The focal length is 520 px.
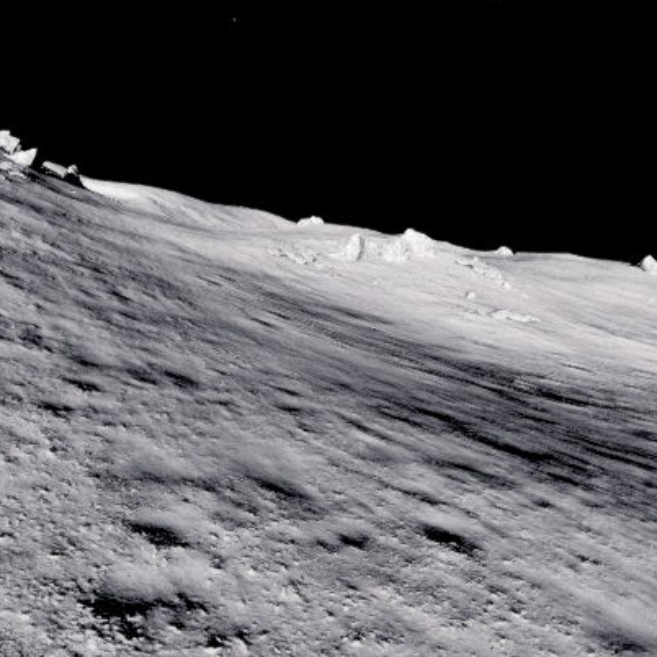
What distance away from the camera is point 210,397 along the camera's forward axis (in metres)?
9.96

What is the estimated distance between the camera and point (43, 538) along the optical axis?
5.33 metres

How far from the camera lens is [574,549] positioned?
310 inches

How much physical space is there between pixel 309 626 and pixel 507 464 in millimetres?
6704

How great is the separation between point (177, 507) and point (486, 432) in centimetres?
837

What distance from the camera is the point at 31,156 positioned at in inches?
1880

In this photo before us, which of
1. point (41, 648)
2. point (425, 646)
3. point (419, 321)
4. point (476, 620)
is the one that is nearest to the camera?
point (41, 648)

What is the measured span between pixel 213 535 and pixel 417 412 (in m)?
7.43

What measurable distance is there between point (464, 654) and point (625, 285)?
2798 inches

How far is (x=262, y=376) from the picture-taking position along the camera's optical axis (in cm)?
1207

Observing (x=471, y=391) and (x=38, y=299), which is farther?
(x=471, y=391)

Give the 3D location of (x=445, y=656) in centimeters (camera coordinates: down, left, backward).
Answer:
(304, -110, -521)

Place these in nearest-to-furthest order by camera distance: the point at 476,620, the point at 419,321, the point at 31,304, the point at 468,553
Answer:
the point at 476,620
the point at 468,553
the point at 31,304
the point at 419,321

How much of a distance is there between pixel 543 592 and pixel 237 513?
12.5 ft

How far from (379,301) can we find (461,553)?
93.0 feet

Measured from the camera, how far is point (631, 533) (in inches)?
351

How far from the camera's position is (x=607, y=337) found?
3913cm

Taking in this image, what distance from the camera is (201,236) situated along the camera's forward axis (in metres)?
41.3

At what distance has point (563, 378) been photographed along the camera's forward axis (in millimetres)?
24492

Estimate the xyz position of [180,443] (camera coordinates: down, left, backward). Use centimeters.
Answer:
(166, 218, -792)

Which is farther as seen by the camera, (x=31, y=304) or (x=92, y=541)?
(x=31, y=304)

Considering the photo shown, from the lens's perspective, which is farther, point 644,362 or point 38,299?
point 644,362

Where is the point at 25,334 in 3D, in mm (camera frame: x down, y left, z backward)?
(76, 6077, -10590)
